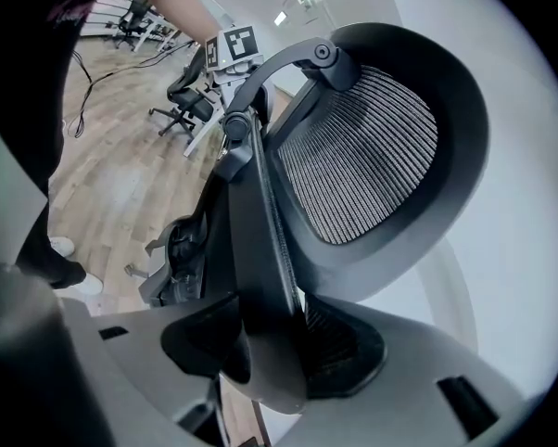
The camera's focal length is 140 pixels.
- what is distance between the surface at (178, 157) and the surface at (209, 113)
(Unit: cm) Just the number.
= 62
- what is distance between the surface at (171, 170) and the surface at (209, 164)
(Unit: cm) Just the number.
= 58
- what is distance between the surface at (197, 128) and the surface at (243, 110)
(Unit: cm) Just the number.
= 231
- Is it the case that the surface at (209, 113) lies farther from the camera than the surface at (155, 163)?
= yep
- Checking: how far is the surface at (209, 164) from my camera right now, in cm? Just the number.
= 164
- Please report the distance between the lens and the surface at (178, 157). (Unit: cm) Just the number.
= 125
- Hey, which is nearer the camera, the surface at (243, 110) or the surface at (197, 128)?
= surface at (243, 110)
